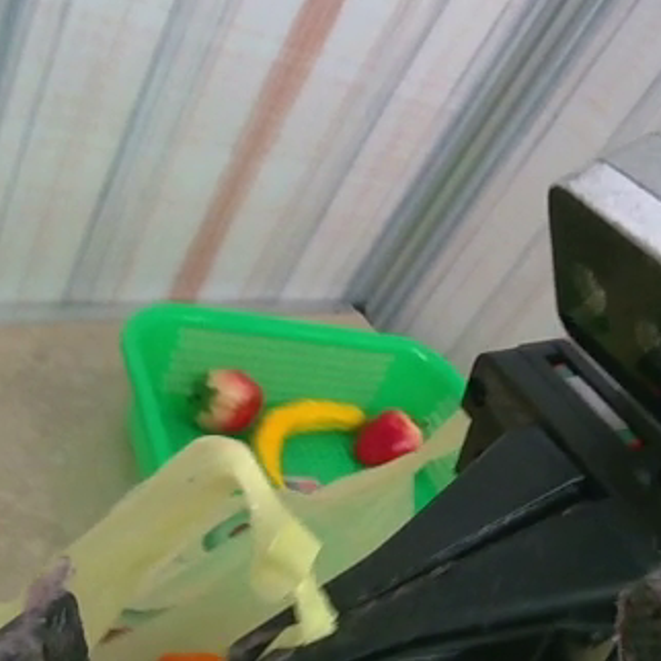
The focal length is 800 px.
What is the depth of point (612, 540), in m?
0.151
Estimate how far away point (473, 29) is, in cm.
86.0
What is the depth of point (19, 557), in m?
0.557
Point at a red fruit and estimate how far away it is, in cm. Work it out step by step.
Location: (393, 434)
Endpoints: (355, 449), (416, 424)
Size in pixels = √((416 - 355)² + (449 - 424)²) = 66 px
Actual size ≈ 6.6 cm
Depth = focal length · actual size / size in pixels = 800 · 6.6 / 66 = 80.0 cm
